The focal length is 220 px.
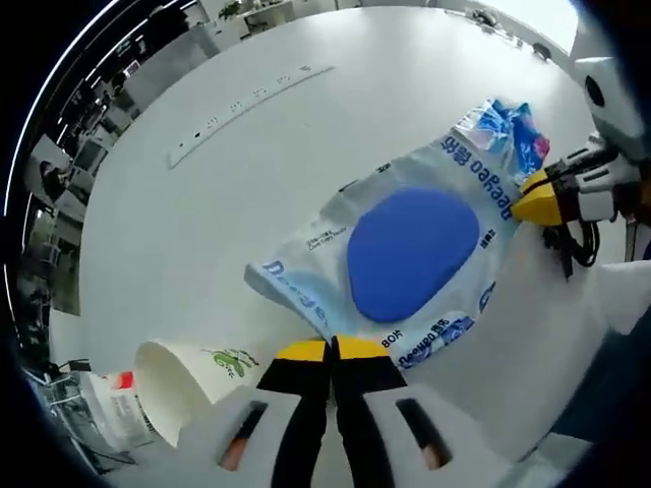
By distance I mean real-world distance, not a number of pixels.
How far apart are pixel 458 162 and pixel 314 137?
0.459ft

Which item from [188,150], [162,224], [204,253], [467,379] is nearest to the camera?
[467,379]

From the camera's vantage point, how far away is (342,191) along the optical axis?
0.511ft

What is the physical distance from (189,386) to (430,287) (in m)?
0.147

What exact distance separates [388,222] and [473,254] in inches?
2.75

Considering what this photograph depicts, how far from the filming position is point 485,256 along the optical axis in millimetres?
132

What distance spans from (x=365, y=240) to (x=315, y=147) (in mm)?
112

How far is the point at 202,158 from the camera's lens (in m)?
0.225

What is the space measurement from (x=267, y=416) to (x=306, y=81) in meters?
0.350

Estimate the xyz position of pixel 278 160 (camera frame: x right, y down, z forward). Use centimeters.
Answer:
(-5.3, -8.1, 19.7)

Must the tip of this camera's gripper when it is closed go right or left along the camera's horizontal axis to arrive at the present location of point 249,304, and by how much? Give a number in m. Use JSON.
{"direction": "left", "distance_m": 0.062}

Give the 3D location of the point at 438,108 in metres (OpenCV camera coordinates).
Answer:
(0.127, -0.159, 0.195)

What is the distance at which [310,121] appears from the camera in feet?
0.691

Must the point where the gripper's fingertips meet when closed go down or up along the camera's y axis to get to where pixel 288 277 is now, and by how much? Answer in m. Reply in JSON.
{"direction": "up", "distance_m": 0.029}

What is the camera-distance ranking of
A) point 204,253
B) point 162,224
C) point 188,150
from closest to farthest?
point 204,253
point 162,224
point 188,150

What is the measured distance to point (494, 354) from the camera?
110 mm

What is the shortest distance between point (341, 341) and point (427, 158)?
0.507 ft

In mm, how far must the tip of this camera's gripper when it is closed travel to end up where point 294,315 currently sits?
33

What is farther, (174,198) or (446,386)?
(174,198)

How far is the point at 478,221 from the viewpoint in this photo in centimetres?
14.0

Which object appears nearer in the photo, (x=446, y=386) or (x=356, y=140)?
(x=446, y=386)

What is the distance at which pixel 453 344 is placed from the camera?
121mm

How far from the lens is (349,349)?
0.086 meters

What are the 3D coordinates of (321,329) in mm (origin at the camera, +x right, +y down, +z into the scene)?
(-6, 49, 113)

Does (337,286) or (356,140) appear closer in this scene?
(337,286)

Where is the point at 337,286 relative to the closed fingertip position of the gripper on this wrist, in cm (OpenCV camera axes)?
(0.6, -2.3, 0.9)

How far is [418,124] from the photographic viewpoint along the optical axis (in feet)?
0.619
